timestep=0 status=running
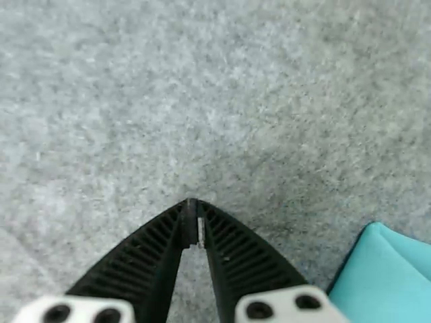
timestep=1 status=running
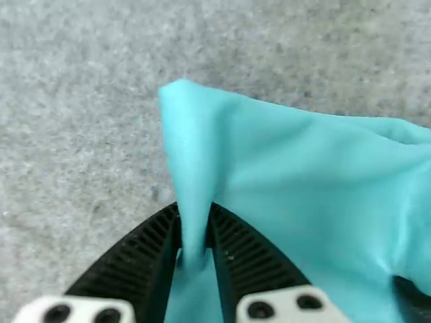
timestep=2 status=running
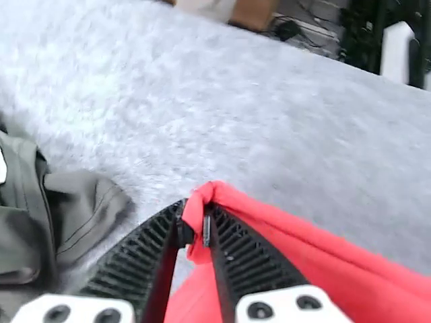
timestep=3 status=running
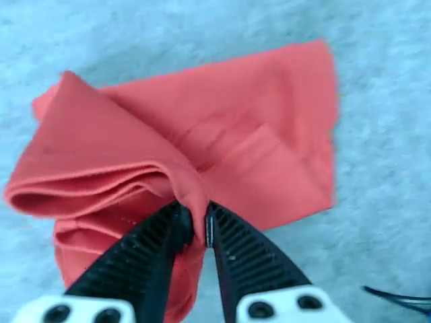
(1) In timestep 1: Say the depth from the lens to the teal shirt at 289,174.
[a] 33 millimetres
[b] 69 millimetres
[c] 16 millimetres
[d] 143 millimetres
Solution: d
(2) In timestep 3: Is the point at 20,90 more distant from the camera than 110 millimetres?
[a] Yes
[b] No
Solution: a
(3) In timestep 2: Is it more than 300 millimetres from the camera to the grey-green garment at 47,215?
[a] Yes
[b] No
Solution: b
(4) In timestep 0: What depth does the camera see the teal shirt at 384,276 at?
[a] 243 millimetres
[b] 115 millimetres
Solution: b
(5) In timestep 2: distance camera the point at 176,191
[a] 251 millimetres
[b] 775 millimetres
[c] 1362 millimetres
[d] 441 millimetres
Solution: a
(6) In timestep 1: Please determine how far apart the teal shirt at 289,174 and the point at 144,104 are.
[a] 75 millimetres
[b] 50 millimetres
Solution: a
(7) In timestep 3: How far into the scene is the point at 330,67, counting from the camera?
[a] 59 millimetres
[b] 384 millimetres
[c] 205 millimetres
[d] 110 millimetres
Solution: c
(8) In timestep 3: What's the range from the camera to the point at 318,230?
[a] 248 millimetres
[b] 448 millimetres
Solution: a
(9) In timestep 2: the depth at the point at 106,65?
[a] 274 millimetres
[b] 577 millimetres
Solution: a
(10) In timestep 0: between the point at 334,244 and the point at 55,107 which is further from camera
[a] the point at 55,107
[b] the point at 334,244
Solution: b
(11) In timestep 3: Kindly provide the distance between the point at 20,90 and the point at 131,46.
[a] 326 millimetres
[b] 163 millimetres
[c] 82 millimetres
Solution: c
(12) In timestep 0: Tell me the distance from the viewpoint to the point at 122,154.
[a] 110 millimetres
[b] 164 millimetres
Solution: a
